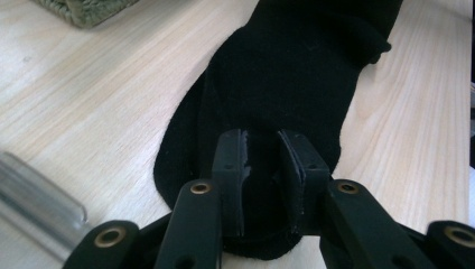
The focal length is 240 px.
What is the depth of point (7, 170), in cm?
9.1
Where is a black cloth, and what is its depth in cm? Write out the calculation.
Pixel: (276, 83)
Edges: (204, 72), (338, 137)
Size in the image = sqrt((338 - 204)^2 + (137 - 72)^2) = 149 px
Real size ≈ 7.5 cm
Distance = focal length * real size / size in the image = 240 * 7.5 / 149 = 12.1 cm
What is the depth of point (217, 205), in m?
0.061
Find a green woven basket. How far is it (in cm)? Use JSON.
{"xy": [84, 14], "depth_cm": 12.5}
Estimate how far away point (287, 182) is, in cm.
8.5
